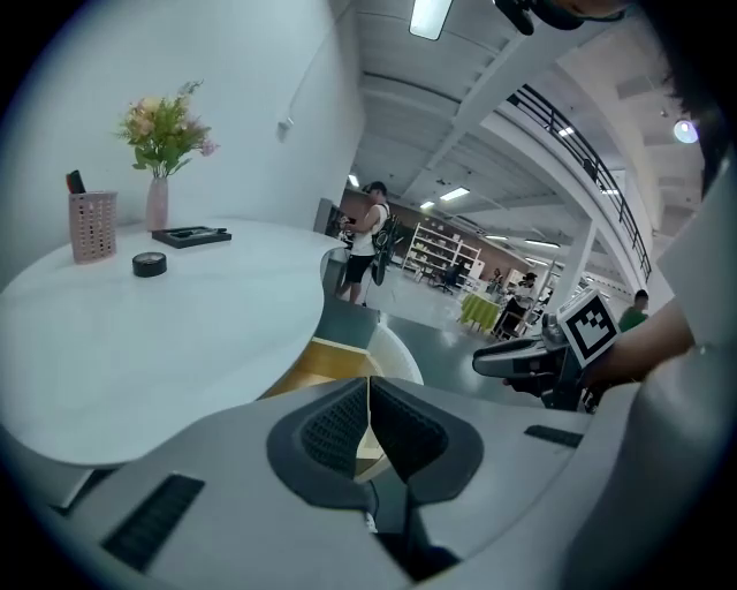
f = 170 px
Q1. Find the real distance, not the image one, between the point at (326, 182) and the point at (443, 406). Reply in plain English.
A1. About 7.1 ft.

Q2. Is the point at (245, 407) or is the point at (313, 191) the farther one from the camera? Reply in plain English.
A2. The point at (313, 191) is the farther one.

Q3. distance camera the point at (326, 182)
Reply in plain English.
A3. 5.7 ft, roughly.

